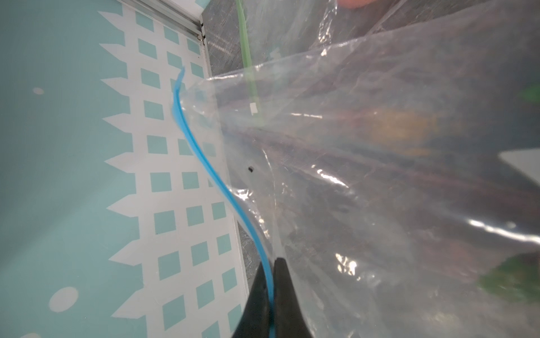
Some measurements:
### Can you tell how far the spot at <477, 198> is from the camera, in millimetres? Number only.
143

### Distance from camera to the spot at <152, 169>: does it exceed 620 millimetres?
nope

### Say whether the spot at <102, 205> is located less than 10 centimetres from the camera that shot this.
nope

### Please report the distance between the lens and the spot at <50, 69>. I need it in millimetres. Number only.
244

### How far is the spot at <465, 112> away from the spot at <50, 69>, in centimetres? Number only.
45.6

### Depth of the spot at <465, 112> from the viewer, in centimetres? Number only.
14.7

